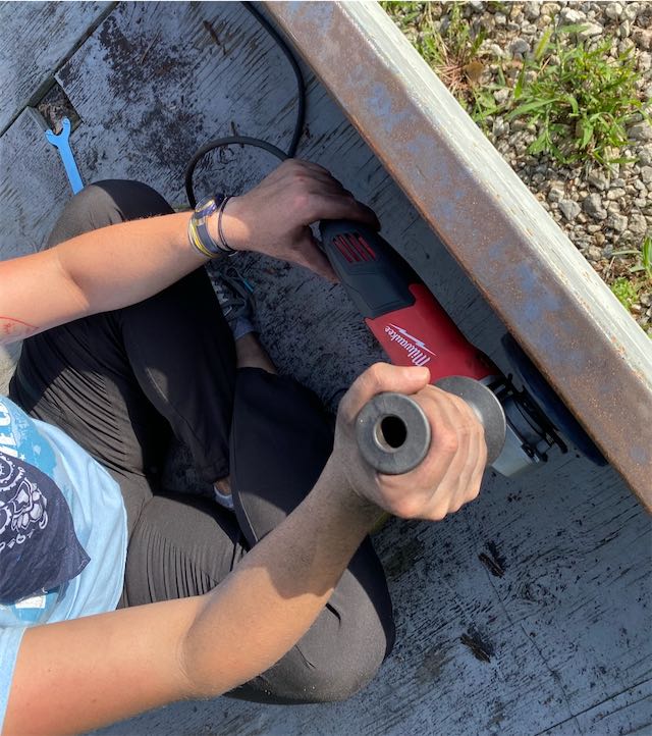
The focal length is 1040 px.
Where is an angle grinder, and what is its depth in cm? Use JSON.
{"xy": [446, 365], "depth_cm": 98.0}
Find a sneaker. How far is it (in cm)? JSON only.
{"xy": [234, 299], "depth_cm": 129.0}
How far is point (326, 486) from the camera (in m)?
0.864
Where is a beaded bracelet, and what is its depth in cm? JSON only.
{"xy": [204, 231], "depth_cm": 109.1}
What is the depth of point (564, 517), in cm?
114.8
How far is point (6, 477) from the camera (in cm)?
98.2
